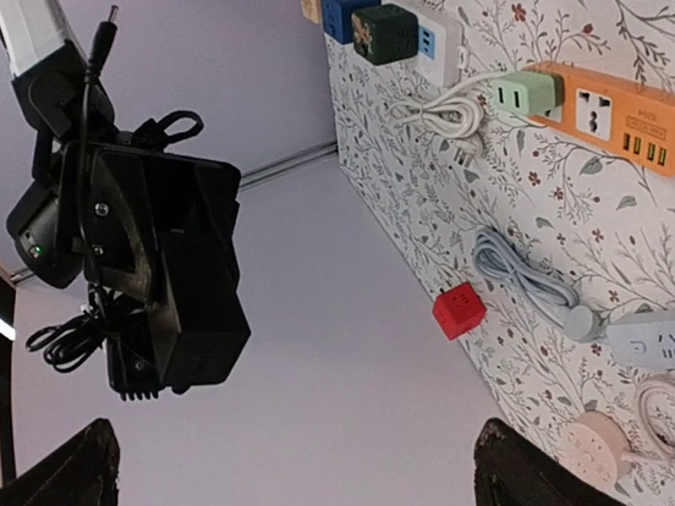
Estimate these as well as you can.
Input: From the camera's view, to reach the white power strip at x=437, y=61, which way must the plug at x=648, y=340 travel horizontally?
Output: left
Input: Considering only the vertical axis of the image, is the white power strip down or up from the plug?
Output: up
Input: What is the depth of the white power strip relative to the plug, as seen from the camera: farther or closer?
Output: farther
